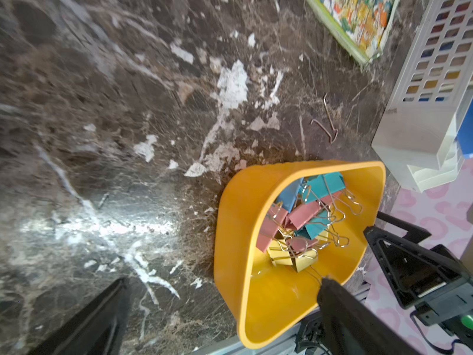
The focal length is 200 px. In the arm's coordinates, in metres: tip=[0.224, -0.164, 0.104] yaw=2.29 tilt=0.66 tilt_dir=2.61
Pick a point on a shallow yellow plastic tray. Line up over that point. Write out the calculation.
Shallow yellow plastic tray: at (270, 295)
Spot straight below the gripper: (159, 216)
Offset right in the image ≈ 0.114 m
Offset up in the image ≈ -0.121 m
Image right, in the arm's axes = (cos(yaw), sin(yaw)) = (cos(2.29), sin(2.29)) = (-0.659, 0.752)
Image up, in the arm's axes = (-sin(yaw), cos(yaw)) = (-0.752, -0.659)
Move = offset right × image right + offset up × image up = 0.114 × (-0.659, 0.752) + (-0.121) × (-0.752, -0.659) = (0.016, 0.165) m
Goal = tip + move = (0.224, -0.164) + (0.016, 0.165) = (0.240, 0.001) m
Distance to move = √(0.016² + 0.165²) = 0.166 m
Already lined up (within 0.02 m)? 0.166 ≥ 0.02, so no
